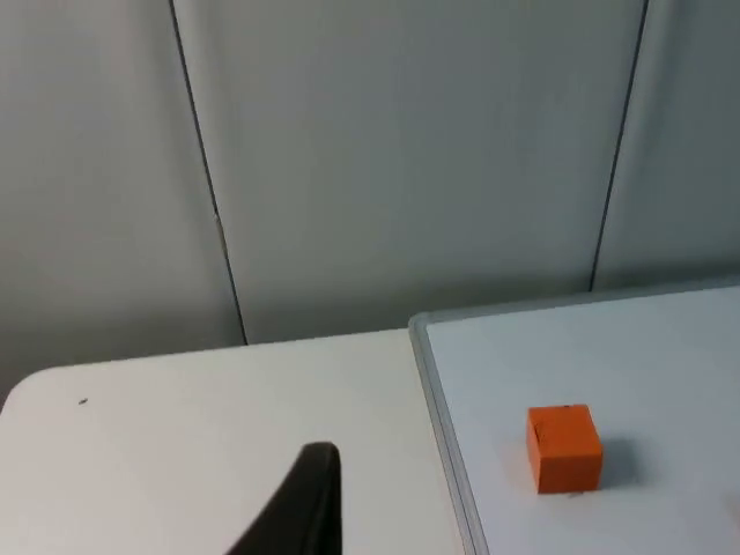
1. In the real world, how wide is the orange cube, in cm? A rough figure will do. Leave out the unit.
6
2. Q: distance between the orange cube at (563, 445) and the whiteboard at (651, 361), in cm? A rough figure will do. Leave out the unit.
20
